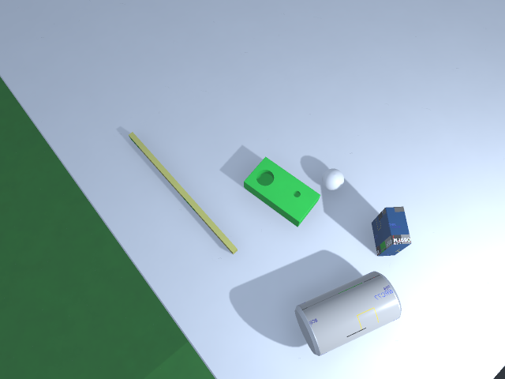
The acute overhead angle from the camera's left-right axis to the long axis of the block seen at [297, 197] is 38 deg.
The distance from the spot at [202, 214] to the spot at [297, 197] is 14.3 cm.
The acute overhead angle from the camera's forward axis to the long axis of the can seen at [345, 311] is 67 deg.
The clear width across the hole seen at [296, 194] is 1.0 cm.
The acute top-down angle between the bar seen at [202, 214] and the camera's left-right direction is 48 deg.
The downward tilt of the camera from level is 67 deg.
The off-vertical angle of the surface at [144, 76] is 90 deg.
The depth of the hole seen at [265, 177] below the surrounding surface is 1.3 cm.
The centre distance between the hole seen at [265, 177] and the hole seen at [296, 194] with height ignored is 5.4 cm.
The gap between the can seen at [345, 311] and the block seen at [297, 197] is 10.4 cm.
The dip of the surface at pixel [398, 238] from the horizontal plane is 0 deg.
